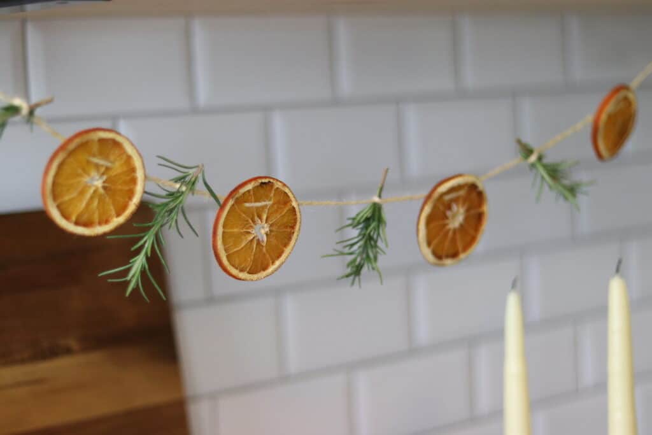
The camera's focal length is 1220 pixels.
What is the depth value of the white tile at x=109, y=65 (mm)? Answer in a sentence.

In camera coordinates, the white tile at x=109, y=65 has a depth of 971 mm.

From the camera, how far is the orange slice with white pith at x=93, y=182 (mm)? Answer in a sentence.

From where the picture was taken, the orange slice with white pith at x=93, y=182 is about 817 mm away.

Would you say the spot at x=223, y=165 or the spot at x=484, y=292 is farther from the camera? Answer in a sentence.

Between the spot at x=484, y=292 and the spot at x=223, y=165, the one that lies farther from the camera is the spot at x=484, y=292.

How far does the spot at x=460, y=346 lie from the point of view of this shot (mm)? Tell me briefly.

The spot at x=460, y=346 is at a depth of 1182 mm.

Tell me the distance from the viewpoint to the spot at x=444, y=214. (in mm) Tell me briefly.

The spot at x=444, y=214 is at a depth of 978 mm.

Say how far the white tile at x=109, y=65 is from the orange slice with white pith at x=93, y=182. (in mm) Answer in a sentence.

The 3D distance between the white tile at x=109, y=65 and the orange slice with white pith at x=93, y=182 comes to 183 mm.

